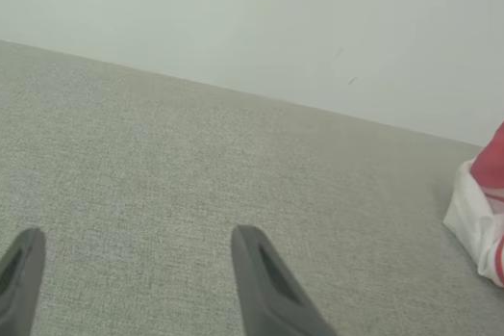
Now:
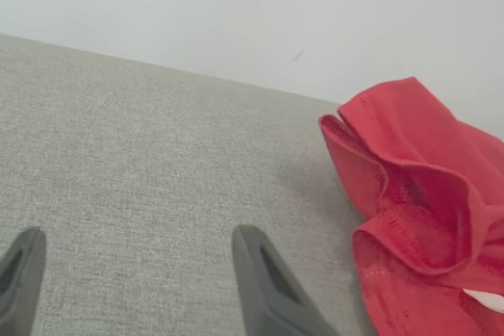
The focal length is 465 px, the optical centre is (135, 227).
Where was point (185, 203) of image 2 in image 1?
[253, 207]
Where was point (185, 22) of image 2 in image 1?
[244, 47]
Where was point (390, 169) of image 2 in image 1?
moved
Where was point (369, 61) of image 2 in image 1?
[425, 86]
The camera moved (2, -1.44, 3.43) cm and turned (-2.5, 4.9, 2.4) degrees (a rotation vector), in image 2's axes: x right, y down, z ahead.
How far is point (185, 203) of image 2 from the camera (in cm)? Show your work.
Same point in image 1: (253, 207)
Lens distortion: small
With the camera's turn undone = (253, 207) rotated by (2.5, -4.9, -2.4) degrees = (210, 183)
Parallax in x = 210 - 185 = 25 px
Pixels from centre = 210 - 135 = 75 px
Depth = (focal length · move right - pixels from centre · move ahead) / parallax = (465 · 2 - 75 · 3.43) / 25 = (930 - 257.25) / 25 = 672.75 / 25 = 26.9 cm
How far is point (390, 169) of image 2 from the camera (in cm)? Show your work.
Same point in image 1: it moved, so can't triangulate
Depth ≈ 23.8 cm
